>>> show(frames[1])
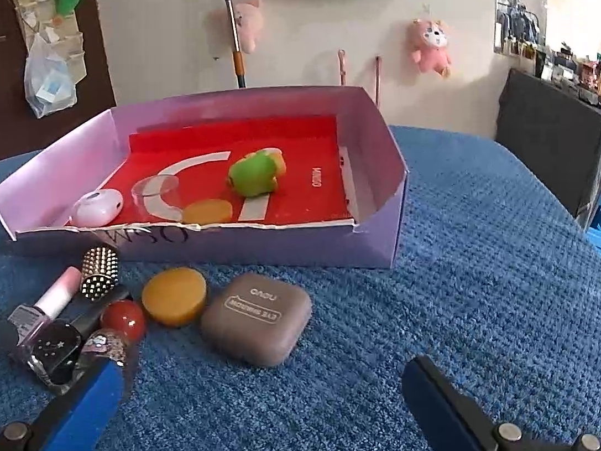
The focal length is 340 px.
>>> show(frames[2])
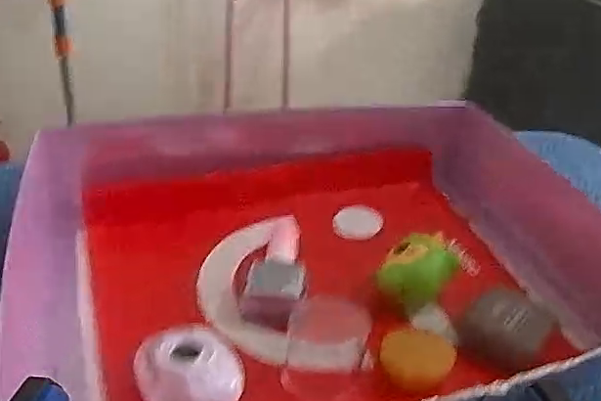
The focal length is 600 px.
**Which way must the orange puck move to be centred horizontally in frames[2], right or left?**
Left.

